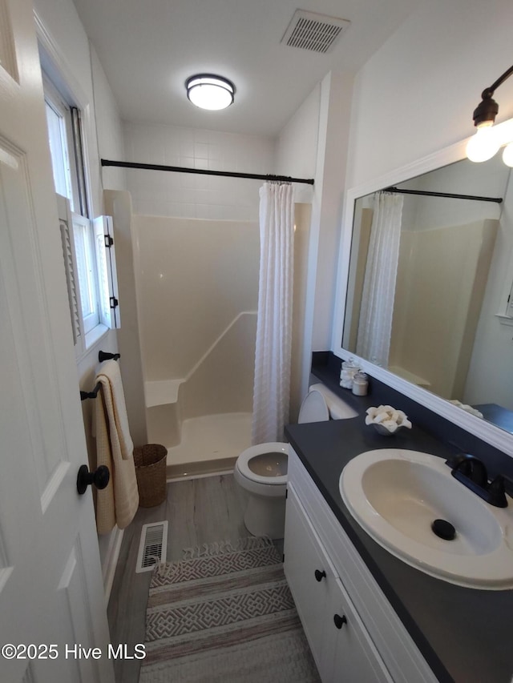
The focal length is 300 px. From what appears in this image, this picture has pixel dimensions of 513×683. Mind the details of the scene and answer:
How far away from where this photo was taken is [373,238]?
5.16 feet

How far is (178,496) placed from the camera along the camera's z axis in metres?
1.92

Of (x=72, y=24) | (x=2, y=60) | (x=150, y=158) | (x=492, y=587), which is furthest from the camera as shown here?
(x=150, y=158)

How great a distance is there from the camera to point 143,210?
2.54 meters

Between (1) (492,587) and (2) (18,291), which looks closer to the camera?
(2) (18,291)

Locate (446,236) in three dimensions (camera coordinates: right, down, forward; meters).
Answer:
(0.72, -0.40, 1.14)

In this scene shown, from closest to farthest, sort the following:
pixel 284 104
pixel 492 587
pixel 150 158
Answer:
pixel 492 587 < pixel 284 104 < pixel 150 158

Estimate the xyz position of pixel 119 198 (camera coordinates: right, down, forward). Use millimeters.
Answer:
(-741, -778, 1632)

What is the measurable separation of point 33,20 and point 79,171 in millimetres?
922

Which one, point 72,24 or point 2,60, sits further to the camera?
point 72,24

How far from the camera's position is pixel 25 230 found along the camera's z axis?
52 cm

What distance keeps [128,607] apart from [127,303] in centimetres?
146

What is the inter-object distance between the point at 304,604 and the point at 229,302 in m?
2.12

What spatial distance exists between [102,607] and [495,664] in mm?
940

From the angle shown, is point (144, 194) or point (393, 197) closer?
point (393, 197)

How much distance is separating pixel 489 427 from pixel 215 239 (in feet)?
7.52

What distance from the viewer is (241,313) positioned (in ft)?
8.91

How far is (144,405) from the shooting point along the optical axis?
1.92 metres

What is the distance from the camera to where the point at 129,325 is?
5.90ft

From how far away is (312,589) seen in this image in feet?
3.34

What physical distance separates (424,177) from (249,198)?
1792 millimetres

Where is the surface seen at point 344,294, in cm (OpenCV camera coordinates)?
(53, -28, 180)

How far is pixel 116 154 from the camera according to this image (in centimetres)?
206
